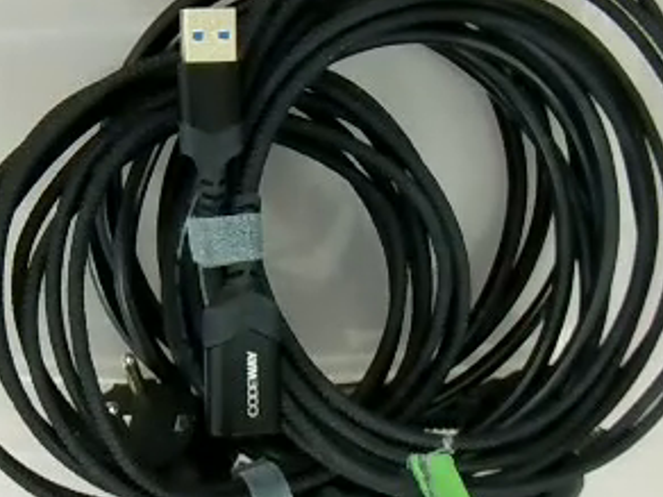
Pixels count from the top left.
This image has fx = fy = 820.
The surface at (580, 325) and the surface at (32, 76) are 18.3 centimetres apart.
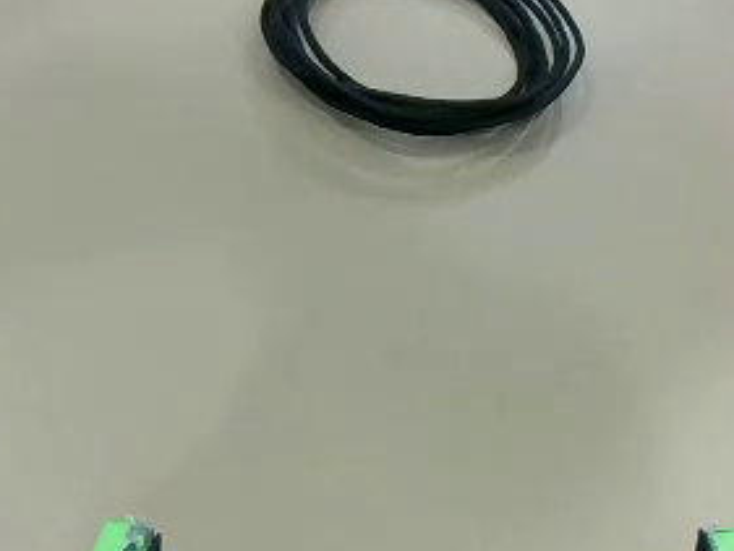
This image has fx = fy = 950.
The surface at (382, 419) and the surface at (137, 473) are 8.8 centimetres apart.
